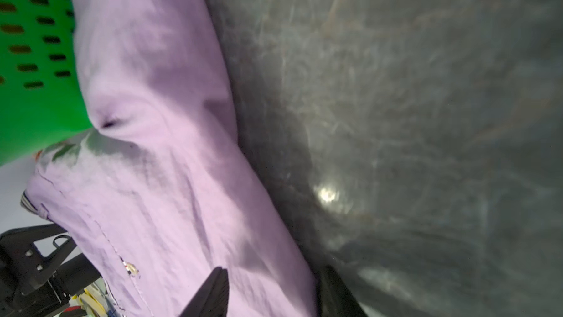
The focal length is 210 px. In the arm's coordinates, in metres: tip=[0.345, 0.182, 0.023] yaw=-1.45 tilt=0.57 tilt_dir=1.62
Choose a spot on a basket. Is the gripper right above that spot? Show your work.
Basket: pixel (27, 103)
Going straight down, the gripper lands at: (272, 279)
Offset right in the image ≈ -0.117 m
Offset up in the image ≈ 0.068 m
Image right, in the arm's axes = (cos(yaw), sin(yaw)) = (cos(-1.45), sin(-1.45)) = (0.121, -0.993)
Image up, in the arm's axes = (-sin(yaw), cos(yaw)) = (0.993, 0.121)
Move = offset right × image right + offset up × image up = -0.117 × (0.121, -0.993) + 0.068 × (0.993, 0.121) = (0.053, 0.124) m
Target = tip + move = (0.345, 0.182) + (0.053, 0.124) = (0.398, 0.306) m
Distance to move = √(0.053² + 0.124²) = 0.135 m
Lined up (within 0.02 m)? 0.135 ≥ 0.02, so no
